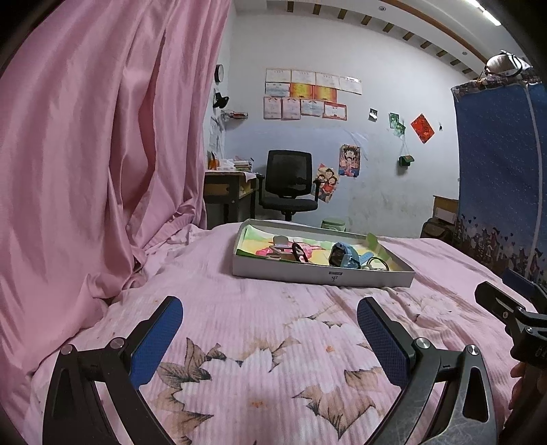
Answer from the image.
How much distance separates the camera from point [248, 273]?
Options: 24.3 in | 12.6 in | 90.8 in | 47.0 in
12.6 in
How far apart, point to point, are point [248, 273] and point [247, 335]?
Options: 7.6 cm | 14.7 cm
14.7 cm
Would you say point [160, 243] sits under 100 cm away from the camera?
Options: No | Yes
Yes
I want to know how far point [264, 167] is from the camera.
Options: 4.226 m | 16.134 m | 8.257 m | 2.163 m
2.163 m
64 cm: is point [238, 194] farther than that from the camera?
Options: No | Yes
Yes
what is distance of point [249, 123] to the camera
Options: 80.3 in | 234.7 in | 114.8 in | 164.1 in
80.3 in
